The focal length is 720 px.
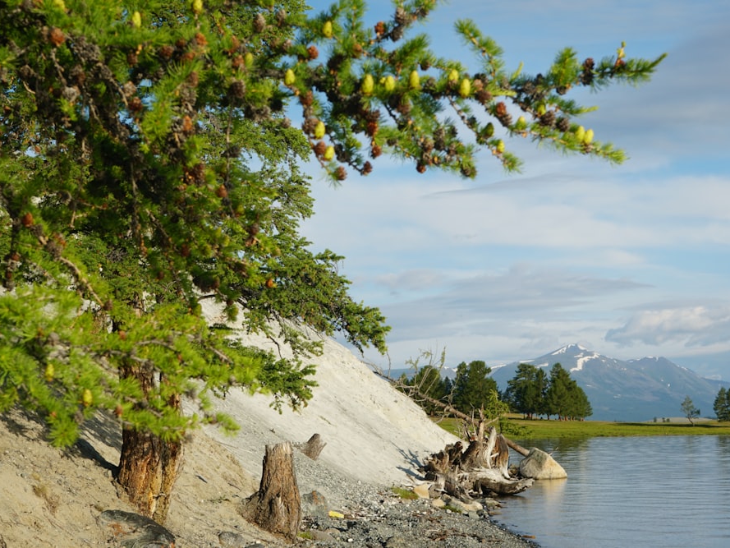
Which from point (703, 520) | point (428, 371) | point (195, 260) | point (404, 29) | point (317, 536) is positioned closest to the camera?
point (404, 29)

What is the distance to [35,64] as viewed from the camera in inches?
289

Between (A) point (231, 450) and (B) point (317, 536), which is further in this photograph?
(A) point (231, 450)

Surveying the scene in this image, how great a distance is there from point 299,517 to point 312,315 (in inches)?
209

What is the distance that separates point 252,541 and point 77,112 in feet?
35.9

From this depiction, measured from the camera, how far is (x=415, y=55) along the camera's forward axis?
631 centimetres

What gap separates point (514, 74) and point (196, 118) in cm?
319

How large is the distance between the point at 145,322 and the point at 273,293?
8.27 meters

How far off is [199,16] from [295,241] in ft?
29.7

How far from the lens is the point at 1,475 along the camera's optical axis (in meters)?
12.0

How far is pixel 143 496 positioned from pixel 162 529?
1.32m

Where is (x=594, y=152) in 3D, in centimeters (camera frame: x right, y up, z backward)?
(204, 108, -638)

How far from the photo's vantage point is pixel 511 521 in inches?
1140

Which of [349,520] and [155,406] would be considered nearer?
[155,406]

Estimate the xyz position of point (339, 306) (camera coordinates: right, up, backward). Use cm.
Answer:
(-56, -72, -1591)

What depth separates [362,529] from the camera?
65.1ft

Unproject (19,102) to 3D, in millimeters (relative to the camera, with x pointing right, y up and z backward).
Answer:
(-4293, 2132, -9069)

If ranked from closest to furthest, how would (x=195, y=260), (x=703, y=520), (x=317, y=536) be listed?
(x=195, y=260), (x=317, y=536), (x=703, y=520)

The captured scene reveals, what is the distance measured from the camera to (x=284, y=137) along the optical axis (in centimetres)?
1726

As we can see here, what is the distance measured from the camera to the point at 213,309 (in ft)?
123

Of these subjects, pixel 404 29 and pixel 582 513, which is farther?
pixel 582 513

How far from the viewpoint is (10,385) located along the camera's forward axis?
24.8 ft

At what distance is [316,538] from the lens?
17763mm
